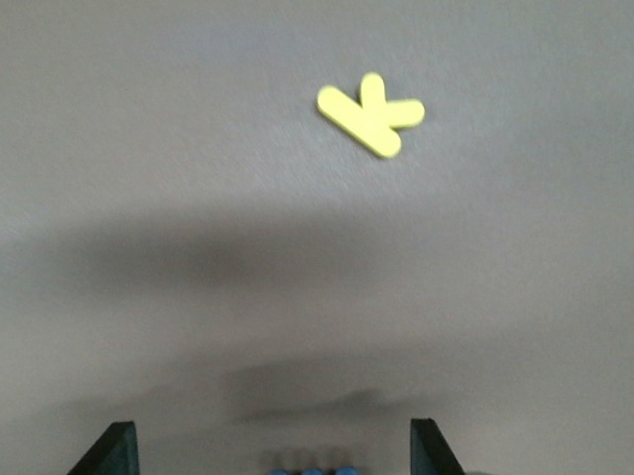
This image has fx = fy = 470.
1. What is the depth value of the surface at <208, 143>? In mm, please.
Approx. 166 mm.
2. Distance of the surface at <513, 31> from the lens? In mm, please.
Approx. 168 mm.
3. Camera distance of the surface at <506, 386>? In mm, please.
Approx. 179 mm.
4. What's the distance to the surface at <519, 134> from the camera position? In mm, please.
Approx. 171 mm.
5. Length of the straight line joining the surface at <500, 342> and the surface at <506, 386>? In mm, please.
Approx. 18 mm.
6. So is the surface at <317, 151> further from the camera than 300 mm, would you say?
No.
